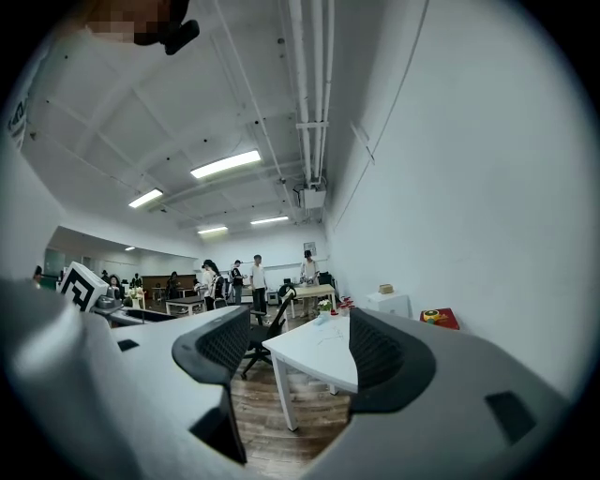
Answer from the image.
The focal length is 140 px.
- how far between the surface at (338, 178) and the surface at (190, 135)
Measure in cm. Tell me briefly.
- Taking depth into account, the surface at (338, 178) and the surface at (190, 135) are 283.8 centimeters apart.
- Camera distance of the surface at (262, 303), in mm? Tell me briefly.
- From where the picture was taken, the surface at (262, 303) is about 3729 millimeters away.
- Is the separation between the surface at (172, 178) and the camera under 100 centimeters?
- Nope.
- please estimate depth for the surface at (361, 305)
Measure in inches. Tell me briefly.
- From the lens, the surface at (361, 305) is about 89.2 inches away.
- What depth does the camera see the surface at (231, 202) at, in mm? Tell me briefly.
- The depth of the surface at (231, 202) is 4002 millimeters.
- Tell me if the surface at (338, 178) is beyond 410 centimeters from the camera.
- Nope.
